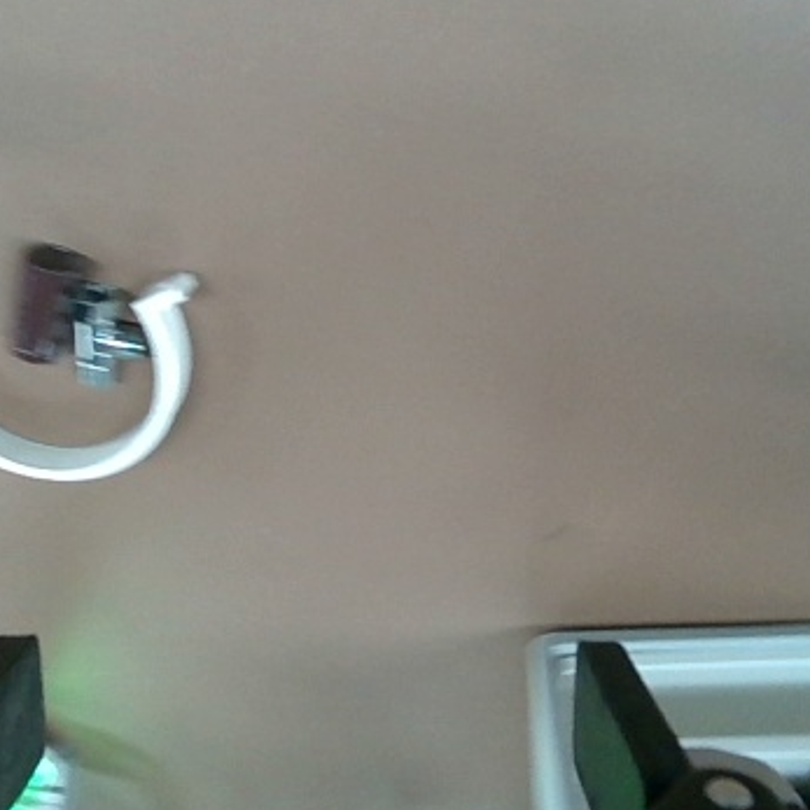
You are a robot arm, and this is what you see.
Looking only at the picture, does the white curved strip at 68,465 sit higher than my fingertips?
yes
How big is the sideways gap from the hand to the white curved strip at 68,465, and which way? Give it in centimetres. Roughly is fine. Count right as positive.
-17
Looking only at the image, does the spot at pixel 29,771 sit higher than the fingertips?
no
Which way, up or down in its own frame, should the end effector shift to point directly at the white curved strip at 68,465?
down
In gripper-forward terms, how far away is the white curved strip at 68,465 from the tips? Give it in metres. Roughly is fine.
0.38
